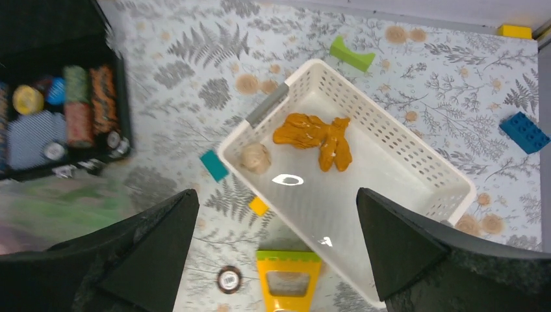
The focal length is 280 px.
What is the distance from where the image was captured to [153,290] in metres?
0.098

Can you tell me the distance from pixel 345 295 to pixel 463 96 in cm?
38.9

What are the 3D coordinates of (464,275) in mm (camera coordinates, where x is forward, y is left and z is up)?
(63, -42, -26)

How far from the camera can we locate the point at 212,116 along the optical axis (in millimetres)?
491

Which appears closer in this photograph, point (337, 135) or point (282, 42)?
point (337, 135)

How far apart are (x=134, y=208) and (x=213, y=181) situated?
132 mm

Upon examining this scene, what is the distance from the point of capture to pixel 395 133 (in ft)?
1.340

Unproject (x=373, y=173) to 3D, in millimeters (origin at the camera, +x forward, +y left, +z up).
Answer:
(456, -155, -24)

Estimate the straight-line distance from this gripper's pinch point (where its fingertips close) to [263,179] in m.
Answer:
0.311

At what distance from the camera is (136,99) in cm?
50.4

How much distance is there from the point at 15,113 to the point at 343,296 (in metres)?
0.624

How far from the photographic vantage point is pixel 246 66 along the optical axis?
513 mm

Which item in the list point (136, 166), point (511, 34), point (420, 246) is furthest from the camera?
point (511, 34)

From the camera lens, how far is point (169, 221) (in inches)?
4.35

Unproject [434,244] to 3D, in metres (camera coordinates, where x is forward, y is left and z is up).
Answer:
(0.075, -0.042, -0.023)

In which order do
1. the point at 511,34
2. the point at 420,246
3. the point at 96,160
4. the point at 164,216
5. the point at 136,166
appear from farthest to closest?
the point at 511,34
the point at 136,166
the point at 96,160
the point at 164,216
the point at 420,246

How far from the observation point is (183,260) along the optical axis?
129 millimetres

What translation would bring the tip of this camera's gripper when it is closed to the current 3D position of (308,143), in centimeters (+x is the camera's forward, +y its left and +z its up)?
(29.5, -4.8, 4.2)

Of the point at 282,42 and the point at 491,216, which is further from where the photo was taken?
the point at 282,42

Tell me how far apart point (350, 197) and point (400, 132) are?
0.125 meters

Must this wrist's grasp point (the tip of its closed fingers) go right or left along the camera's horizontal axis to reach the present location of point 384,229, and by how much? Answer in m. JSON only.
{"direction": "right", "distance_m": 0.043}

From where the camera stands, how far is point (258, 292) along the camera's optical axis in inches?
16.56

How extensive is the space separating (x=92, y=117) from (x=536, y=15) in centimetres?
78.1

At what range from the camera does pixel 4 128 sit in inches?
18.34

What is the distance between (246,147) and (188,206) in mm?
298

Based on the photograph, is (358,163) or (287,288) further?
(358,163)

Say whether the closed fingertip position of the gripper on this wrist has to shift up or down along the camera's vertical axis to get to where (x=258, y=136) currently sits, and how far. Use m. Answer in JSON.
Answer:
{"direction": "up", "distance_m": 0.056}
